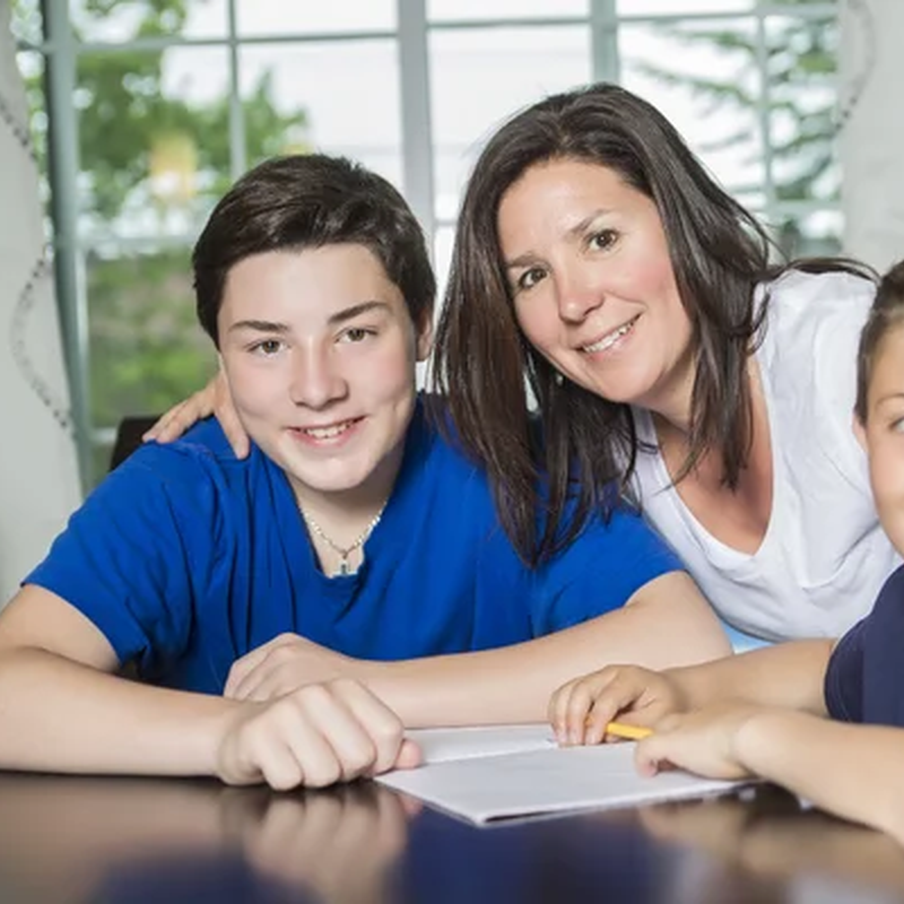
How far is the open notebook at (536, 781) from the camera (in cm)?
103.7
